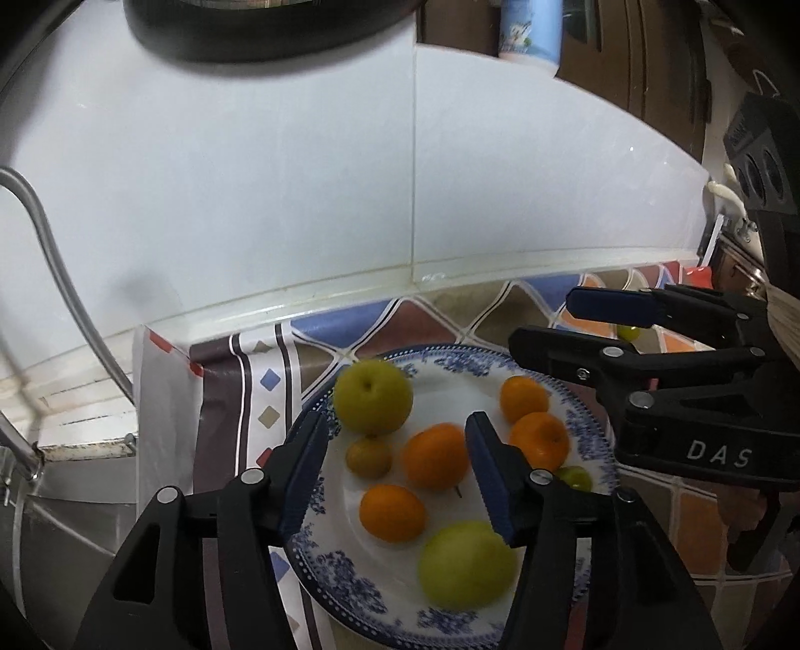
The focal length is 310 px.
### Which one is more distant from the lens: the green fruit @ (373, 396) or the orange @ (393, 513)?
green fruit

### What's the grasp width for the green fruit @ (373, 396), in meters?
0.048

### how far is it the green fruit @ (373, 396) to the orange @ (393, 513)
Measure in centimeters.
6.7

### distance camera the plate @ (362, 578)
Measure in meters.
0.121

